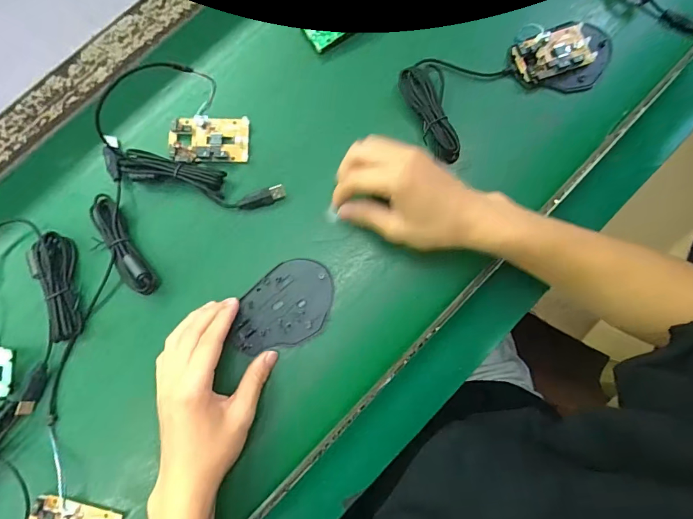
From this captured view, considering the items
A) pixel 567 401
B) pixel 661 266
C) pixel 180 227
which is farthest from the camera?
pixel 567 401

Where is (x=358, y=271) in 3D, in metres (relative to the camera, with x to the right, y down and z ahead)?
(0.012, 0.012, 0.400)

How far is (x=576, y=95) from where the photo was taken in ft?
1.43

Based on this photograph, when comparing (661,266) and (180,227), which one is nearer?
(661,266)

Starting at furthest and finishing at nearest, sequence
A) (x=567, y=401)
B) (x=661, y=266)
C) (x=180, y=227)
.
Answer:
1. (x=567, y=401)
2. (x=180, y=227)
3. (x=661, y=266)

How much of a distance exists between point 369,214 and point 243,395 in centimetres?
19.2

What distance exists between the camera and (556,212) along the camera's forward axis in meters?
0.41

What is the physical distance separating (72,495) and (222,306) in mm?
212

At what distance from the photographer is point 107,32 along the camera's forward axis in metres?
0.43

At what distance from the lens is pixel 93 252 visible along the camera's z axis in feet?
1.27

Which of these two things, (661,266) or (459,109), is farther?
(459,109)

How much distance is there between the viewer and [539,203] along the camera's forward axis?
42.7cm

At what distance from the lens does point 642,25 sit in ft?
1.55

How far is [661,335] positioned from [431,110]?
293mm

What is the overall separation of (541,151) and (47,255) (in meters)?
0.51

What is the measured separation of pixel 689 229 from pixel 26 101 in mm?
795

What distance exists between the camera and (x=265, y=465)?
369 millimetres

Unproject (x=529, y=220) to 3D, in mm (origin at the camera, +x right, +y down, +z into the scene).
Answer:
(155, -33, 341)

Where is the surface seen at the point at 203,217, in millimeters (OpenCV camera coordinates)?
(-143, -42, 403)

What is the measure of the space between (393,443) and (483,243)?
20.0cm

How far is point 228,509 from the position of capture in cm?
36.4

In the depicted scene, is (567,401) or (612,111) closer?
(612,111)

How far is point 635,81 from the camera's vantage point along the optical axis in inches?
17.88
